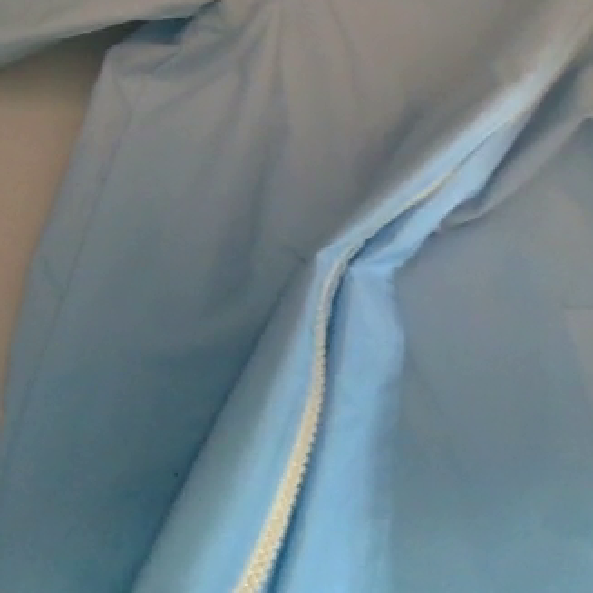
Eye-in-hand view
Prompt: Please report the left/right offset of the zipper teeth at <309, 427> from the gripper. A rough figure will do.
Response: 1 centimetre right

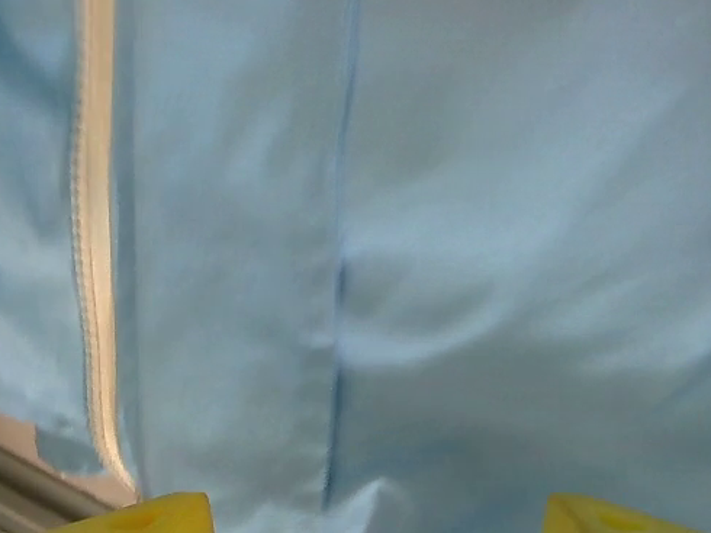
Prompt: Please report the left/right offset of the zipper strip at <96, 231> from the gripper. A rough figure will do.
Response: 8 centimetres left

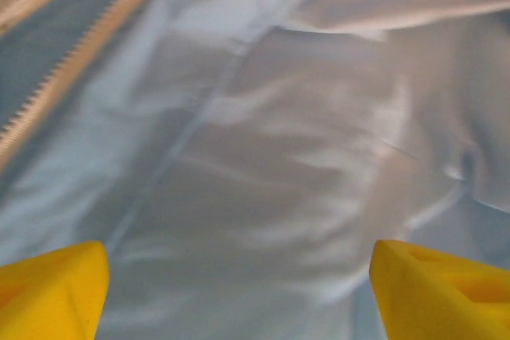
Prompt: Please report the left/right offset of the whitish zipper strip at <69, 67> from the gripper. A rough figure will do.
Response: 8 centimetres left

